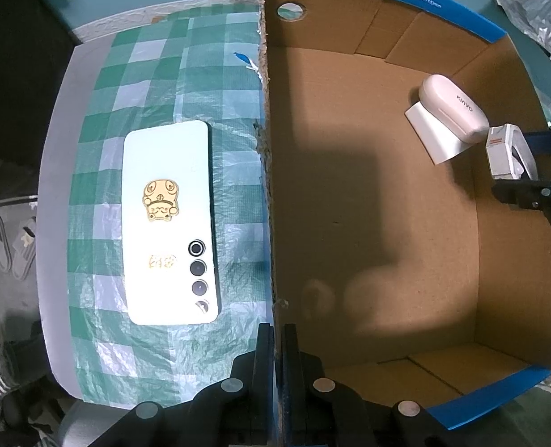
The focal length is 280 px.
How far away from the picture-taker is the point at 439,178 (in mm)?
230

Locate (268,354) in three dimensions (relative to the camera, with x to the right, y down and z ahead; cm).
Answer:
(-0.3, 4.8, 9.3)

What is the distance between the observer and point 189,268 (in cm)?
19.9

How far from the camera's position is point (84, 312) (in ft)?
0.622

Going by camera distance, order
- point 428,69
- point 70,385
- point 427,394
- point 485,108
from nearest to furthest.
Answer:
point 427,394 < point 70,385 < point 485,108 < point 428,69

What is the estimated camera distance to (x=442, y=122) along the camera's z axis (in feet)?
0.657

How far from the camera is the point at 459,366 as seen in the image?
17.1cm

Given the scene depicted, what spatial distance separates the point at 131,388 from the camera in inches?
7.30

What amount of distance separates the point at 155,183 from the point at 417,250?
0.748 feet

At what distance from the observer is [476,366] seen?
0.163 meters

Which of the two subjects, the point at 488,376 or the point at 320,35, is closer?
the point at 488,376

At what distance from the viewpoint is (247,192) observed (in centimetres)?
21.3

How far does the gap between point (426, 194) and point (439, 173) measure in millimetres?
31

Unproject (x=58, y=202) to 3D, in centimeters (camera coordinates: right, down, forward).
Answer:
(-20.1, -2.7, 19.8)

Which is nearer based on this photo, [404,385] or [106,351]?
[404,385]

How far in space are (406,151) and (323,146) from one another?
8.2 cm

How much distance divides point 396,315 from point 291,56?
257 millimetres

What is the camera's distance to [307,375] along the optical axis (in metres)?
0.082

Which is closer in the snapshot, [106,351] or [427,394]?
[427,394]

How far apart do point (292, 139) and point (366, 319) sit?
162mm

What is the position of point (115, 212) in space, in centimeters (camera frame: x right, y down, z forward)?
(-13.3, -1.3, 20.2)

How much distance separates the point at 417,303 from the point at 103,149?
0.315m

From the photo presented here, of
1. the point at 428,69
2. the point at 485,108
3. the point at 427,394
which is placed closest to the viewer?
the point at 427,394
